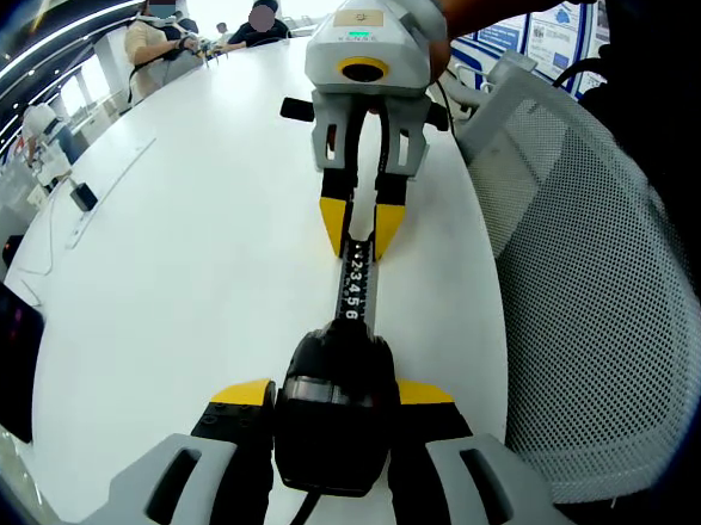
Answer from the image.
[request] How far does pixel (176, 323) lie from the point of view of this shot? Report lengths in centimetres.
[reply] 17.8 centimetres
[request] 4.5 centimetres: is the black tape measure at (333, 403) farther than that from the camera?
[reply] yes
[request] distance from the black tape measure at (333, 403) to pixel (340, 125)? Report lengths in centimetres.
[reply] 17.5 centimetres
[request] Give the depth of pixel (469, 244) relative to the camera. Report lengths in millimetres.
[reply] 224 millimetres
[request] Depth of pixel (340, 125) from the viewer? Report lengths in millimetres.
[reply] 168 millimetres
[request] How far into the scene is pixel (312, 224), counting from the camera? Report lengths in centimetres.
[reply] 23.5 centimetres
